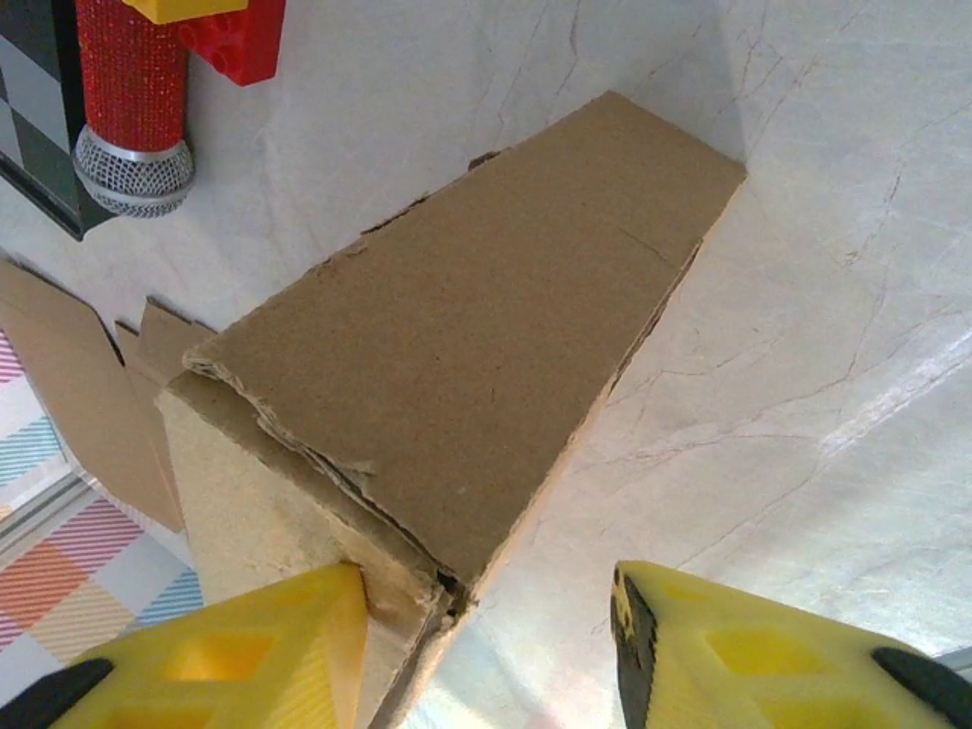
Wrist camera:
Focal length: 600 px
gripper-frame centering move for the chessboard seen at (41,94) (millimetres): left 204, then up 64
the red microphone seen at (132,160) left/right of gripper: left
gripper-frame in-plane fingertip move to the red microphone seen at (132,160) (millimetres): left 159, then up 38
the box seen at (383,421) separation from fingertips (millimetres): 32
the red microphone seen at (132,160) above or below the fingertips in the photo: above
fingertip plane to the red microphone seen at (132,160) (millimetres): 212
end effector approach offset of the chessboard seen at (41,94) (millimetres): 230
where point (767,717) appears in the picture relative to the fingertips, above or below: below
